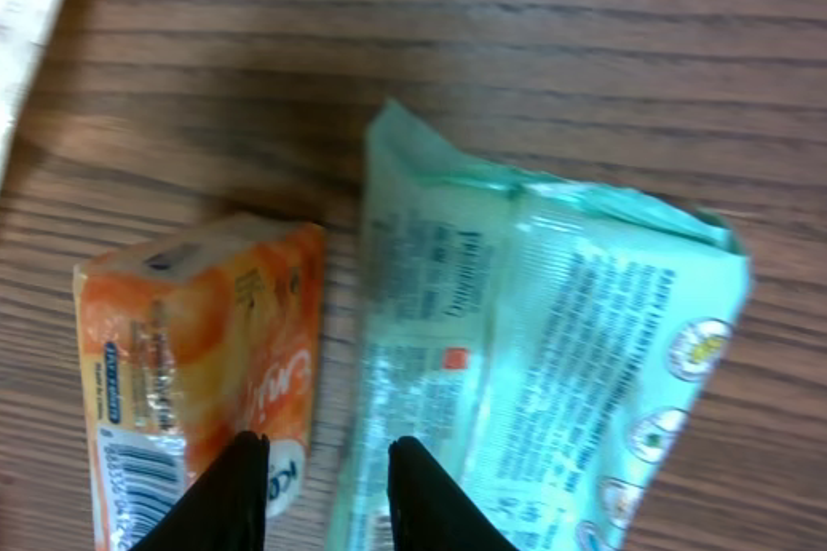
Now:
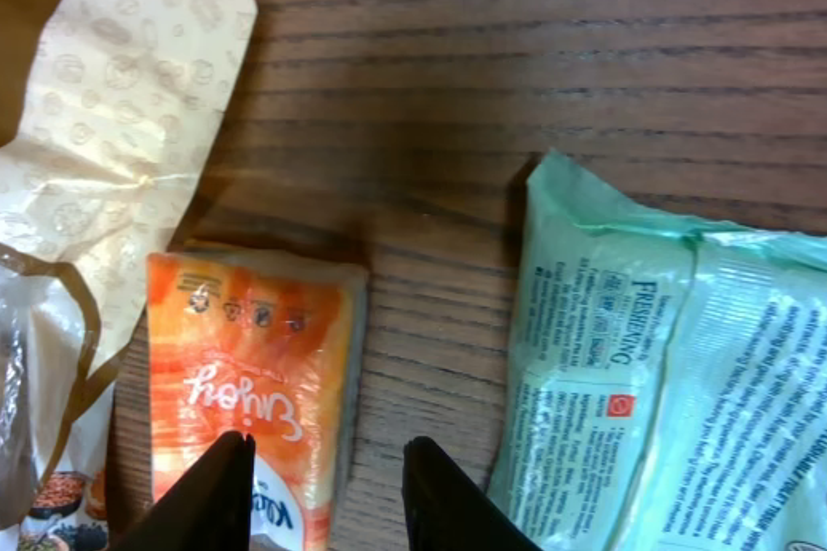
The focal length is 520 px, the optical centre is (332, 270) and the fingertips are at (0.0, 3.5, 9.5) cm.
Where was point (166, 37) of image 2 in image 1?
out of view
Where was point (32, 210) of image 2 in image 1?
out of view
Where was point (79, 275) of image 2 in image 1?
out of view
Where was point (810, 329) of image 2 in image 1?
[610, 276]
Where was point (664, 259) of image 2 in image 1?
[487, 209]
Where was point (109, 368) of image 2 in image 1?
out of view
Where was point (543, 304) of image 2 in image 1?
[381, 257]
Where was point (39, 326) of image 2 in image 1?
out of view
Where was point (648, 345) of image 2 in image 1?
[478, 297]
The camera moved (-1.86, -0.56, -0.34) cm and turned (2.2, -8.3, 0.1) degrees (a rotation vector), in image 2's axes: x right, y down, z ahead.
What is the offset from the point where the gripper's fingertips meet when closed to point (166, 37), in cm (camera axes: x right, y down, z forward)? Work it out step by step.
Same point in image 1: out of view, so can't triangulate
Depth ≈ 11.5 cm
Right of the camera = (x - centre x) * depth / focal length = (166 - 332) * 11.5 / 520 = -3.7 cm
Down from the camera = (y - centre y) * depth / focal length = (37 - 270) * 11.5 / 520 = -5.2 cm
Offset = (right, down, depth) - fingertips = (-3.7, -5.2, 11.5) - (0.0, 3.5, 9.5) = (-3.7, -8.7, 2.0) cm
Would closing now pinch that exact spot? no
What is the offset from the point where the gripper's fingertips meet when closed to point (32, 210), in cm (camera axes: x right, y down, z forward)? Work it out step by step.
Same point in image 1: out of view, so can't triangulate
Depth ≈ 11.5 cm
Right of the camera = (x - centre x) * depth / focal length = (32 - 332) * 11.5 / 520 = -6.6 cm
Down from the camera = (y - centre y) * depth / focal length = (210 - 270) * 11.5 / 520 = -1.3 cm
Offset = (right, down, depth) - fingertips = (-6.6, -1.3, 11.5) - (0.0, 3.5, 9.5) = (-6.6, -4.8, 2.0) cm
Would closing now pinch that exact spot? no
